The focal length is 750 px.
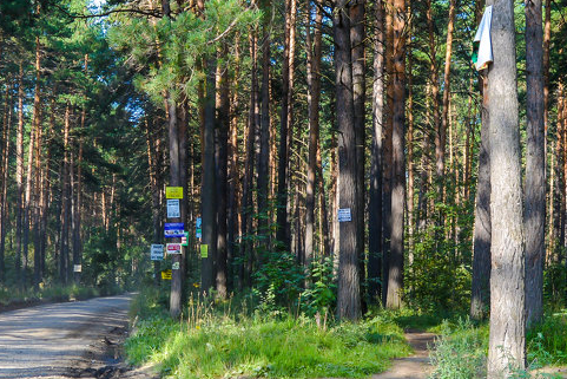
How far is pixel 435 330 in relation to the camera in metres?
19.1

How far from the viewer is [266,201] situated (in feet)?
79.5

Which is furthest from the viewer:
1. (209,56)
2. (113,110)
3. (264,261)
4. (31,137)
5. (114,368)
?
(31,137)

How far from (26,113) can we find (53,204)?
18350 mm

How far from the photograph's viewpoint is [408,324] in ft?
69.5

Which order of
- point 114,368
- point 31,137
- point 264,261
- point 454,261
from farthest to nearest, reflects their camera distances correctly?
point 31,137
point 454,261
point 264,261
point 114,368

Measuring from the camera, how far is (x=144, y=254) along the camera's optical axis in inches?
2702

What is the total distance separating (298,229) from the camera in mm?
45891

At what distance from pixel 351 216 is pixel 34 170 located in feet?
133

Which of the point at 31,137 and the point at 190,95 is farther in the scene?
the point at 31,137

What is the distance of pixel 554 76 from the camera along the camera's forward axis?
3119 centimetres

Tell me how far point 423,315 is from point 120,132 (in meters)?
23.6

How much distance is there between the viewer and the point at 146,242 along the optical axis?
7114cm

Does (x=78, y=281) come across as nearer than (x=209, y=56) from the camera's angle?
No

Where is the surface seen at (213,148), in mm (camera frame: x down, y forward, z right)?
(-1149, 21629, -2027)

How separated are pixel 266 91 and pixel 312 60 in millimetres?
2814

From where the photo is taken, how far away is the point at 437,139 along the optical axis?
34973 mm

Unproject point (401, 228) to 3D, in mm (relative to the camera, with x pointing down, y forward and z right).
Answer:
(1205, 23117, 3267)

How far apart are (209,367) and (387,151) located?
14.8m

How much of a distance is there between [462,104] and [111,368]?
42.2 metres

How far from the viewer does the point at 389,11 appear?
80.2ft

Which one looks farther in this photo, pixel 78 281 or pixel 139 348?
pixel 78 281

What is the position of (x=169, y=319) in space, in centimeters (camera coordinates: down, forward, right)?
(334, 1905, -293)
